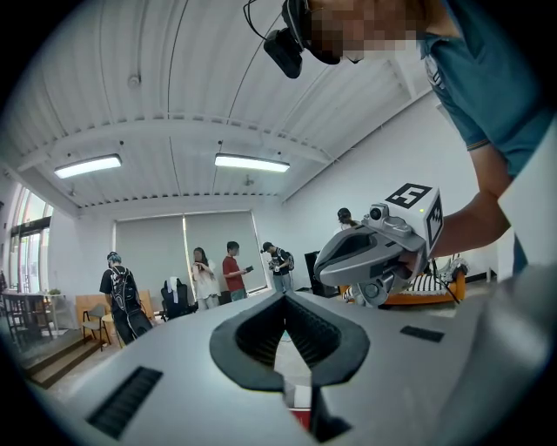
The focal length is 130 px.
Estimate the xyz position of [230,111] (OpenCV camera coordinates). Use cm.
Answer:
(-57.4, -131.0, 116.9)

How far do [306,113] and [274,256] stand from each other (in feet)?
7.985

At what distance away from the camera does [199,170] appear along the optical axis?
1.968 metres

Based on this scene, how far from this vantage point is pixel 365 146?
1.853 m

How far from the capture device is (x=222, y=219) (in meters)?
3.097

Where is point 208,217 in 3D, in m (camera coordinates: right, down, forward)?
(-1.735, -0.193, 2.937)

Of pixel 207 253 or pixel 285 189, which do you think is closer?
pixel 207 253

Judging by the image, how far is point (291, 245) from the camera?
3739 mm

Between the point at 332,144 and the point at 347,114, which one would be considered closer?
the point at 347,114

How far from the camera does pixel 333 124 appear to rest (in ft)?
5.429

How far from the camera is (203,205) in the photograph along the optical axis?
2.786 metres

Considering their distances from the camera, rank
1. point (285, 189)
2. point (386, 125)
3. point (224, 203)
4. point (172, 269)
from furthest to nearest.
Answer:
point (285, 189), point (224, 203), point (172, 269), point (386, 125)

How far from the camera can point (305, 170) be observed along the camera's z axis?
2.819m

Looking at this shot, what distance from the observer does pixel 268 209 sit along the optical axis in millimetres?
3682

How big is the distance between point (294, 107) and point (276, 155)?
2.986 feet

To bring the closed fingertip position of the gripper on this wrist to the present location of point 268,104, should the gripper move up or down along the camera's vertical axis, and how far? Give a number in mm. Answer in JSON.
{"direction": "up", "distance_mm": 1465}

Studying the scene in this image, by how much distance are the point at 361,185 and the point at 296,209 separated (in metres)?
1.786

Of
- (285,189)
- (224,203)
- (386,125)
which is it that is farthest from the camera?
(285,189)

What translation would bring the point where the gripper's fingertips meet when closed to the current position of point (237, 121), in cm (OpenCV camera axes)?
(-54.0, -133.5, 121.9)

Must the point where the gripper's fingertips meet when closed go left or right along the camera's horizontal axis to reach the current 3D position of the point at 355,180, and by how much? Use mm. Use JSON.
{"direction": "right", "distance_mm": 1368}

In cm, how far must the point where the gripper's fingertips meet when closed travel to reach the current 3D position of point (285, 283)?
255.0

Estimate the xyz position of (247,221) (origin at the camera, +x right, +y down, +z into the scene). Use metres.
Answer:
(-0.862, -0.095, 3.398)

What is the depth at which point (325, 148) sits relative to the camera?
7.269ft

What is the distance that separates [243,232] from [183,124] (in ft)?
8.475

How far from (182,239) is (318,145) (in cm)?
339.4

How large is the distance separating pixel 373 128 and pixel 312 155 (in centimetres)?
110.9
